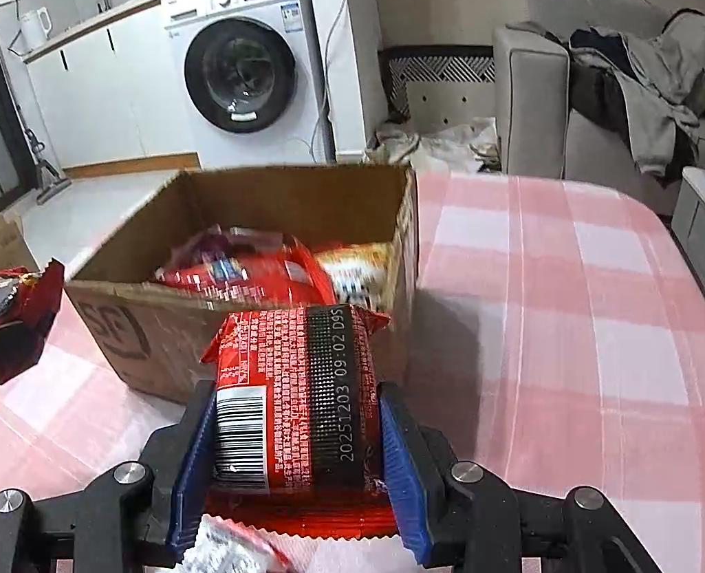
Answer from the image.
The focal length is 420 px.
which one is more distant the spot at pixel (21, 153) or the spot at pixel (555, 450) the spot at pixel (21, 153)
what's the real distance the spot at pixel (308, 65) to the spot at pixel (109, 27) 1.24 m
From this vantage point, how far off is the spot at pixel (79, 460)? 0.26 m
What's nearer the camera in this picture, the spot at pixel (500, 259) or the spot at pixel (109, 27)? the spot at pixel (500, 259)
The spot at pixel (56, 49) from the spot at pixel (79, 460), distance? 2.78 m
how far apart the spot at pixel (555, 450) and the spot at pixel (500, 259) 0.21 m
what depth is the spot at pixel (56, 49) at 1.85 m
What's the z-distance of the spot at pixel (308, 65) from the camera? 1.63 m
